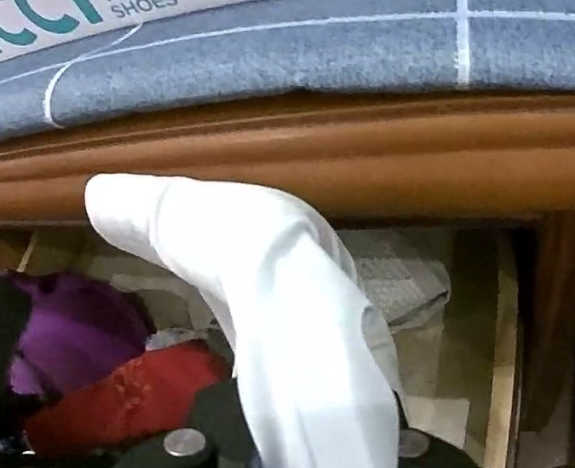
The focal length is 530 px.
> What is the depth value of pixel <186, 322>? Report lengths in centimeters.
39.0 cm
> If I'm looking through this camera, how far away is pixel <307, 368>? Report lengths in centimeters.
8.5 cm
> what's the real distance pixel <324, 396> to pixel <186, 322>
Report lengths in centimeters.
32.2 cm
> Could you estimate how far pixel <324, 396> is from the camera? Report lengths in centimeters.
8.1 cm
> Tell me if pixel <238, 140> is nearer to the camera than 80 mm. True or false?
False
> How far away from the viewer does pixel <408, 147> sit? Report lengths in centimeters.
12.5 cm
